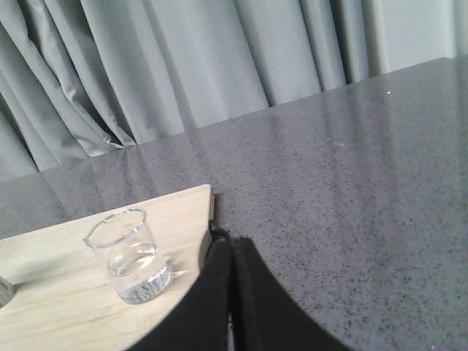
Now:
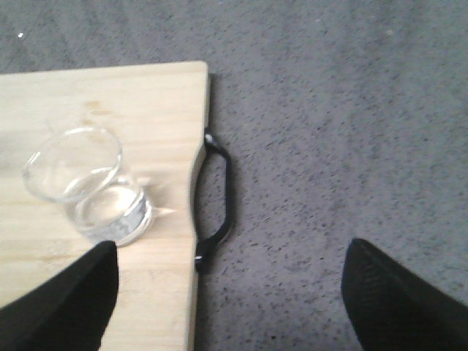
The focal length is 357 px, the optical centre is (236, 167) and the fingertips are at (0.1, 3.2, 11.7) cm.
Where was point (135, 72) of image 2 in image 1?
[160, 199]
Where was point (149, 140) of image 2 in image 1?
[169, 234]
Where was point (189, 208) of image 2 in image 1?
[198, 268]
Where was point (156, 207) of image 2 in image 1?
[173, 272]
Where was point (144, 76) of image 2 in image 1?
[166, 200]
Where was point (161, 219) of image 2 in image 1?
[178, 278]
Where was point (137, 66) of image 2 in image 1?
[161, 196]
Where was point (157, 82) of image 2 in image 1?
[175, 201]
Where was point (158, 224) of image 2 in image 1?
[175, 282]
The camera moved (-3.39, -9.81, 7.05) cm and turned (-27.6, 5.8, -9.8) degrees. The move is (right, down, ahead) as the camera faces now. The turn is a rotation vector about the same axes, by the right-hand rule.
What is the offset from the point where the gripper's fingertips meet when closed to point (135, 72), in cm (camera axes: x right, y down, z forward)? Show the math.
Same point in image 1: (160, 199)
Lens distortion: small
Corrected for the turn = (160, 199) rotated by (27.6, -5.8, 9.8) degrees = (123, -1)
Shift in y = -1 − 72 = -73 px
Pixels from centre = -1 − 167 = -168 px
Depth = (focal length × move down − pixels from centre × move ahead) / shift = (357 × (-9.81) − (-168) × 7.05) / (-73) = (-3502.17 − (-1184.4)) / (-73) = -2317.77 / (-73) = 31.8 cm
Right of the camera = (x − centre x) × depth / focal length = (135 − 236) × 31.8 / 357 = -9.0 cm
Down from the camera = (y − centre y) × depth / focal length = (72 − 167) × 31.8 / 357 = -8.5 cm
Offset = (right, down, depth) − fingertips = (-9.0, -8.5, 31.8) − (0.1, 3.2, 11.7) = (-9.1, -11.7, 20.1) cm
Is that point where the fingertips would close? no
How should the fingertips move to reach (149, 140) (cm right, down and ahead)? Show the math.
Same point in image 1: (169, 234)
Lens distortion: small
Corrected for the turn = (169, 234) rotated by (27.6, -5.8, 9.8) degrees = (131, 41)
Shift in y = 41 − 140 = -99 px
Pixels from centre = 41 − 167 = -126 px
Depth = (focal length × move down − pixels from centre × move ahead) / shift = (357 × (-9.81) − (-126) × 7.05) / (-99) = (-3502.17 − (-888.3)) / (-99) = -2613.87 / (-99) = 26.4 cm
Right of the camera = (x − centre x) × depth / focal length = (149 − 236) × 26.4 / 357 = -6.4 cm
Down from the camera = (y − centre y) × depth / focal length = (140 − 167) × 26.4 / 357 = -2.0 cm
Offset = (right, down, depth) − fingertips = (-6.4, -2.0, 26.4) − (0.1, 3.2, 11.7) = (-6.5, -5.2, 14.7) cm
Is that point where the fingertips would close? no
